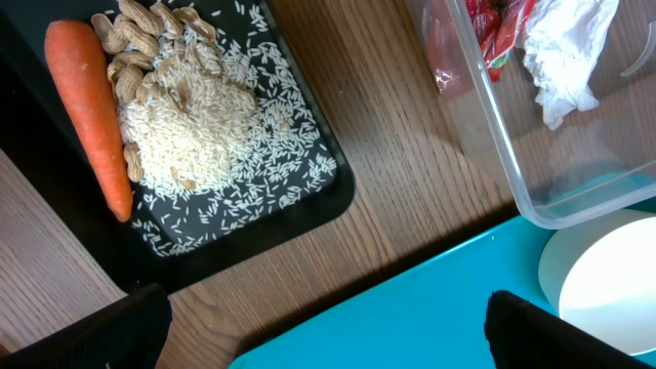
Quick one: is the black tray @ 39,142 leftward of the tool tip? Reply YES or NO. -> YES
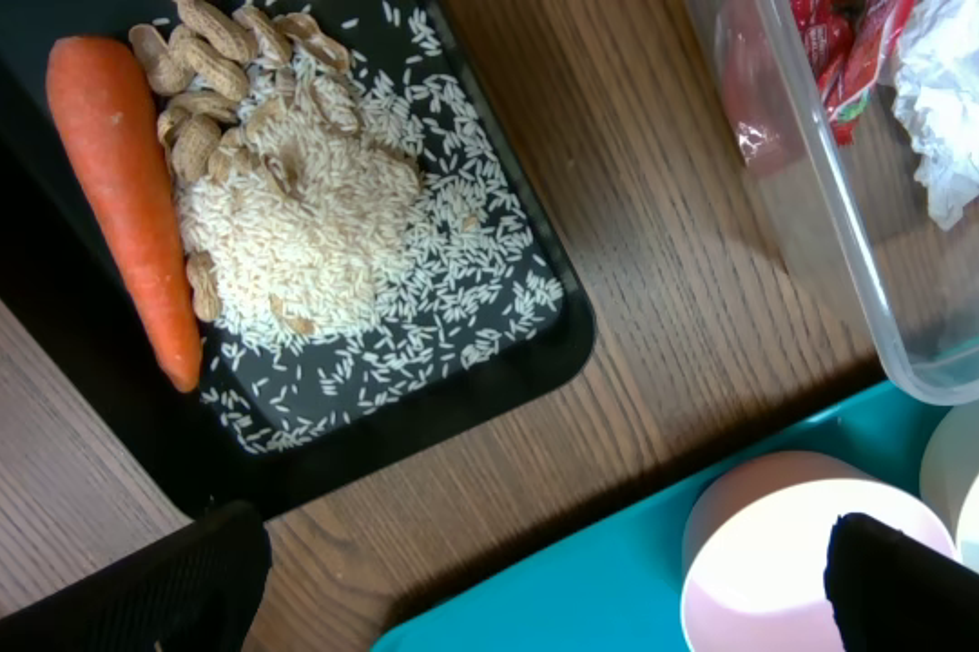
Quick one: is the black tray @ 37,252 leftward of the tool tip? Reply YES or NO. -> YES
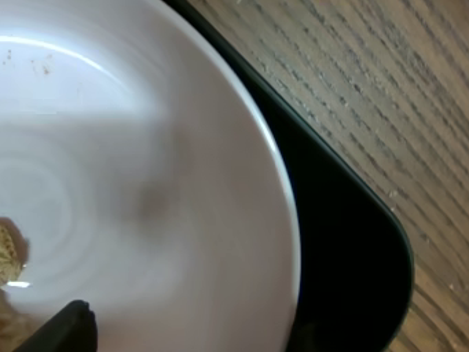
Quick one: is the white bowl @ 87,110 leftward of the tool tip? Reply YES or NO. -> YES
